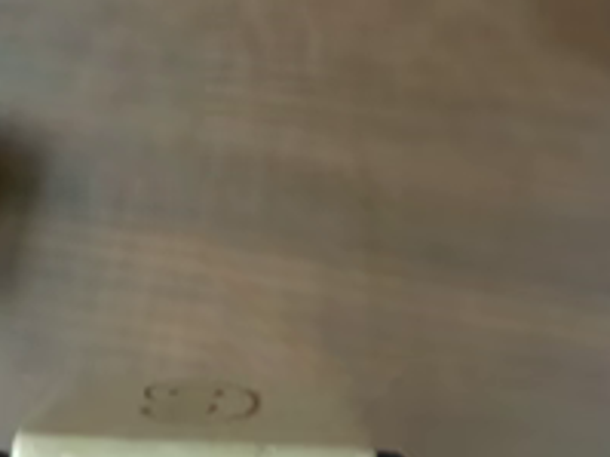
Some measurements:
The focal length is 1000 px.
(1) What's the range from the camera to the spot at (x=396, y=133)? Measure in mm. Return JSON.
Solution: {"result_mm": 139}
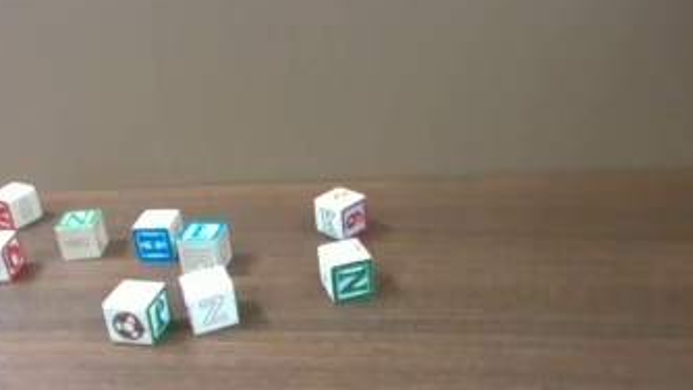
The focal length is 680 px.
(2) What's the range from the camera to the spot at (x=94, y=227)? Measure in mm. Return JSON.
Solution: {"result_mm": 531}
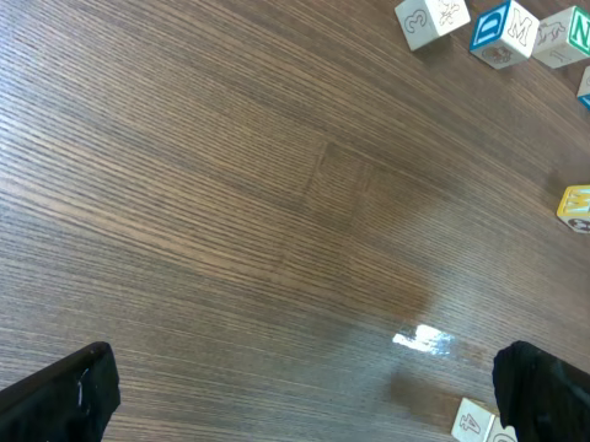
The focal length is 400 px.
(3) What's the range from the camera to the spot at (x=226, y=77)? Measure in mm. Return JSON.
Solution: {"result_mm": 226}
